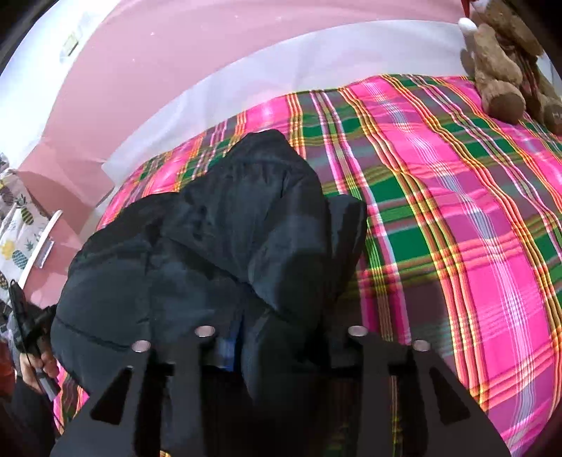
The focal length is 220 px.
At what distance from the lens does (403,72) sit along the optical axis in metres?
0.379

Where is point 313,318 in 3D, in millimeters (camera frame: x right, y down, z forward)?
(16, 38, 93)

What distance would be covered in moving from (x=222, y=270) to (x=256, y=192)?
0.064 m

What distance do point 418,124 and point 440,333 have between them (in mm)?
329

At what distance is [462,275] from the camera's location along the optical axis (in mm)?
136

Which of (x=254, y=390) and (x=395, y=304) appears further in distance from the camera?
(x=395, y=304)

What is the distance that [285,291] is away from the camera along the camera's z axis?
9.9 cm

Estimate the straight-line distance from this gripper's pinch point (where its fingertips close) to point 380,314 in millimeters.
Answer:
90

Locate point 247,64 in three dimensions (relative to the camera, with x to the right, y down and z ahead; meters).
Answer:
(-0.083, -0.445, 0.427)

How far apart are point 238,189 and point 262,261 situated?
0.080 meters

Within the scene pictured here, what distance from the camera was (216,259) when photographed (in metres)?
0.158

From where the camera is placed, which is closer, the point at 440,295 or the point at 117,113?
the point at 440,295

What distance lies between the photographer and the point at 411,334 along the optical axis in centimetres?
13.2

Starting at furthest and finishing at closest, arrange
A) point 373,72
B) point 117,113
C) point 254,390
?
point 117,113, point 373,72, point 254,390

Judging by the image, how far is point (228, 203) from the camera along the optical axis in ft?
0.561

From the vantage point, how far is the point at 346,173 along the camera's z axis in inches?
10.52

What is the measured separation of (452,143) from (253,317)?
0.353 meters

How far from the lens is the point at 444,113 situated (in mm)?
267

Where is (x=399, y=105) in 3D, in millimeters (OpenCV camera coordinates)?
(237, -255, 319)

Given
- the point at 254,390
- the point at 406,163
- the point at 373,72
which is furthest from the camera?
the point at 373,72

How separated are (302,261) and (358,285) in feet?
0.325

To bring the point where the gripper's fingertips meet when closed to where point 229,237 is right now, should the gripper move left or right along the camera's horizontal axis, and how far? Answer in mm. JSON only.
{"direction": "left", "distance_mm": 38}

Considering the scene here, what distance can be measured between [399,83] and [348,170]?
34.2 centimetres

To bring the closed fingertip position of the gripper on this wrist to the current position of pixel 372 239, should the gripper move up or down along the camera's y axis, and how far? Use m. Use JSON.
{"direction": "up", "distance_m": 0.033}

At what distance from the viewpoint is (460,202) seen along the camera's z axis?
6.80 inches

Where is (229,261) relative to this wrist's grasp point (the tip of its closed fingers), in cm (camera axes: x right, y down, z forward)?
(-3.7, -1.8, 2.5)
